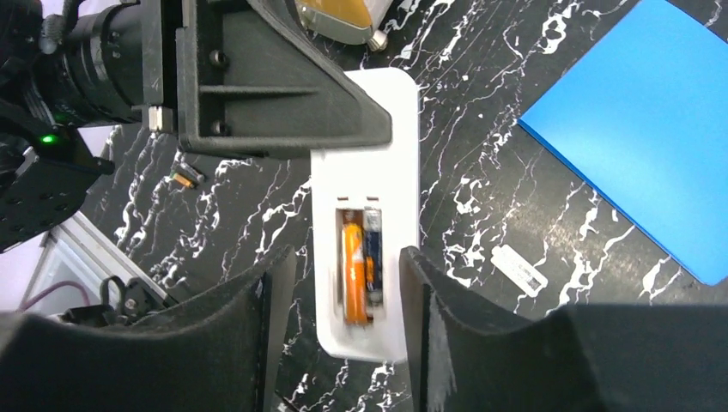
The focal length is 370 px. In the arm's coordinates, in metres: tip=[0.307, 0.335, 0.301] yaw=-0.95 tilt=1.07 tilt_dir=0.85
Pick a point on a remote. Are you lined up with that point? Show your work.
Remote: at (366, 173)
Going straight down, the gripper lands at: (358, 254)
Offset right in the image ≈ 0.006 m
Offset up in the image ≈ 0.034 m
Image right, in the arm's axes = (cos(yaw), sin(yaw)) = (cos(-0.95), sin(-0.95)) = (0.582, -0.813)
Image up, in the arm's axes = (-sin(yaw), cos(yaw)) = (0.813, 0.582)
Move = offset right × image right + offset up × image up = 0.006 × (0.582, -0.813) + 0.034 × (0.813, 0.582) = (0.031, 0.015) m
New position = tip + move = (0.307, 0.335) + (0.031, 0.015) = (0.338, 0.350) m
Length of the move = √(0.031² + 0.015²) = 0.034 m
Lined up (within 0.02 m)? 0.034 ≥ 0.02, so no
